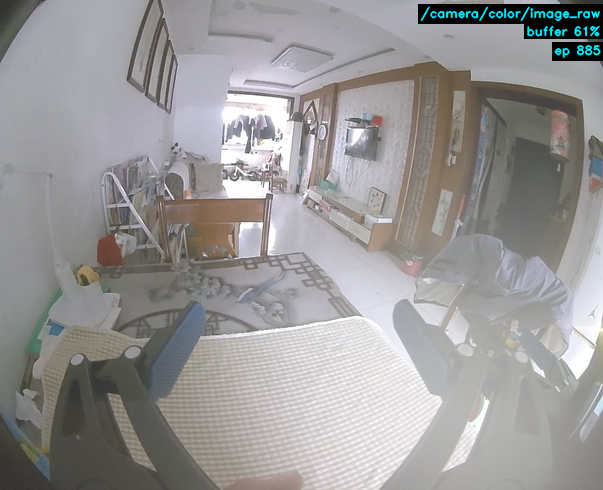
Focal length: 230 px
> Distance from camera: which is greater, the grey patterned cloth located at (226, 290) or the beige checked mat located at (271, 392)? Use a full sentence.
Comparing the grey patterned cloth located at (226, 290) with the beige checked mat located at (271, 392), the object at greater depth is the grey patterned cloth.
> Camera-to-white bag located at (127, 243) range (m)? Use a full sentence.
Measured from the camera, the white bag located at (127, 243) is 0.865 metres away.
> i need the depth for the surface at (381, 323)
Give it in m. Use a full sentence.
The distance between the lens and the surface at (381, 323) is 1.555 metres.
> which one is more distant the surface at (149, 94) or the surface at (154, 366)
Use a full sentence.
Of the surface at (149, 94) and the surface at (154, 366), the more remote from the camera is the surface at (149, 94).
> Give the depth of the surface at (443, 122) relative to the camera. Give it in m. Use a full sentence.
From the viewpoint of this photo, the surface at (443, 122) is 1.833 metres away.
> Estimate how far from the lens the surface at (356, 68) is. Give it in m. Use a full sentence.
Measured from the camera, the surface at (356, 68) is 2.629 metres away.
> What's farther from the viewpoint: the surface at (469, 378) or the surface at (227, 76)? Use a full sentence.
In terms of distance to the camera, between the surface at (469, 378) and the surface at (227, 76) the larger belongs to the surface at (227, 76).
